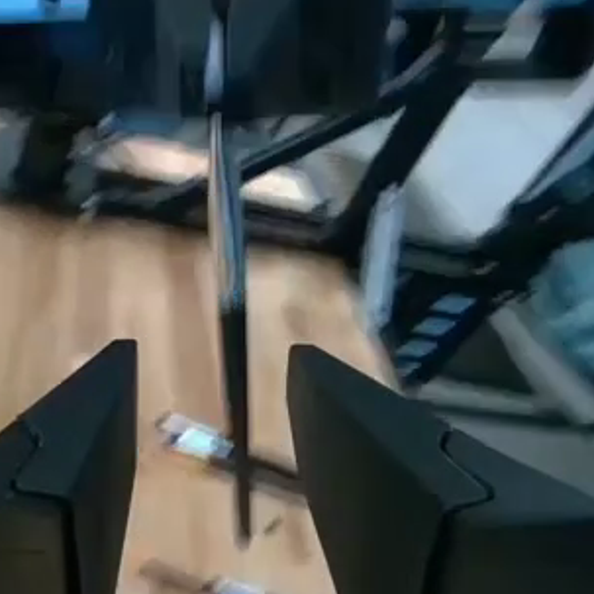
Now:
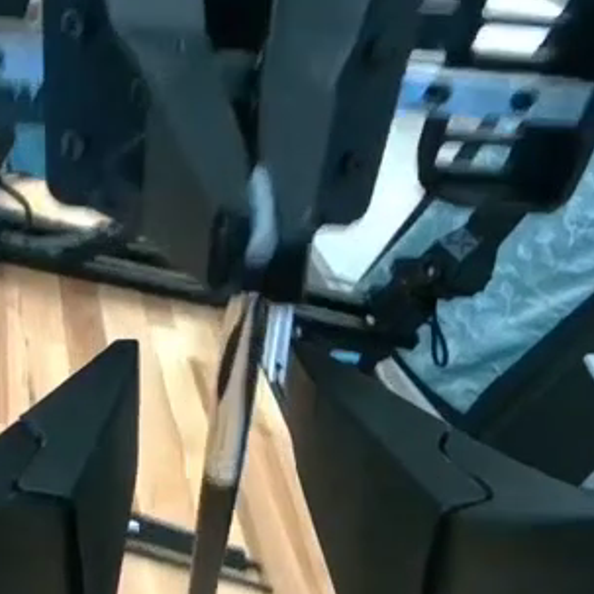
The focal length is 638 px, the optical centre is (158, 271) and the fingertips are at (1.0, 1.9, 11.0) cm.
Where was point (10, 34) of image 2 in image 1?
out of view
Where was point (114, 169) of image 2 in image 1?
[148, 74]
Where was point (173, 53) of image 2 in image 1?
out of view
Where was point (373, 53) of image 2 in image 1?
out of view
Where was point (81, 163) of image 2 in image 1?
[124, 74]
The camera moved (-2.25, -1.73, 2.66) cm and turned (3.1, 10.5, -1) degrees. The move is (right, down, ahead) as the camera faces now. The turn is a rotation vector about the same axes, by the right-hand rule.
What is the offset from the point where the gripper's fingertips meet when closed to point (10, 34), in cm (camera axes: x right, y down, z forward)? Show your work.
Same point in image 1: out of view, so can't triangulate
Estimated depth ≈ 14.3 cm
Right of the camera = (x - centre x) * depth / focal length = (10 - 158) * 14.3 / 638 = -3.3 cm
Down from the camera = (y - centre y) * depth / focal length = (34 - 271) * 14.3 / 638 = -5.3 cm
From the fingertips = (right, down, depth) - fingertips = (-3.3, -5.3, 14.3) - (1.0, 1.9, 11.0) = (-4.3, -7.2, 3.3) cm
Is that point where the fingertips would close? no
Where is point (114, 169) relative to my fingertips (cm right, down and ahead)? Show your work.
Same point in image 1: (148, 74)
Lens distortion: small
With the camera's turn undone = (148, 74) rotated by (-3.1, -10.5, 1) degrees = (34, 107)
Disparity in x = 34 - 114 = -80 px
Pixels from centre = 34 - 158 = -124 px
Depth = (focal length * move right - pixels from centre * move ahead) / disparity = (638 * (-2.25) - (-124) * 2.66) / (-80) = (-1435.5 - (-329.84)) / (-80) = -1105.66 / (-80) = 13.8 cm
Right of the camera = (x - centre x) * depth / focal length = (114 - 158) * 13.8 / 638 = -1.0 cm
Down from the camera = (y - centre y) * depth / focal length = (169 - 271) * 13.8 / 638 = -2.2 cm
From the fingertips = (right, down, depth) - fingertips = (-1.0, -2.2, 13.8) - (1.0, 1.9, 11.0) = (-2.0, -4.1, 2.8) cm
Is that point where the fingertips would close? no
